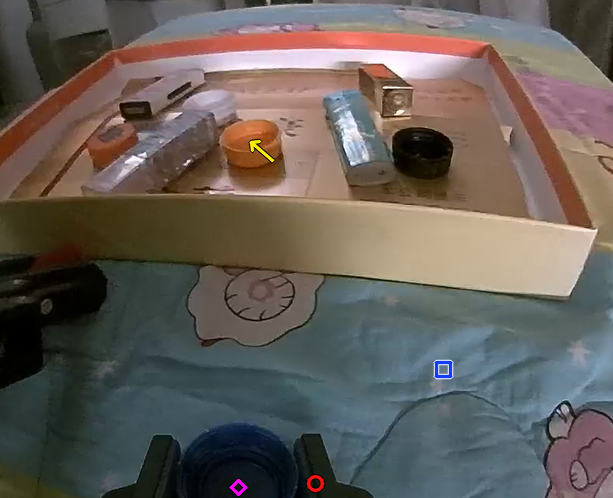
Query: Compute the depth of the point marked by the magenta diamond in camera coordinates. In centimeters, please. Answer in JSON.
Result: {"value_cm": 10.8}
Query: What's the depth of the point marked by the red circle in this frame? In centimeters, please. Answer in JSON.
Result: {"value_cm": 9.0}
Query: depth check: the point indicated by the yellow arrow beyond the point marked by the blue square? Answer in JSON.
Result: {"value": true}
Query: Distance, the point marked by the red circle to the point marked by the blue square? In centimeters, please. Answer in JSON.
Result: {"value_cm": 6.7}
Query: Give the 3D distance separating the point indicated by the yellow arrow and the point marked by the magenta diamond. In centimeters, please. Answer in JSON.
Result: {"value_cm": 17.3}
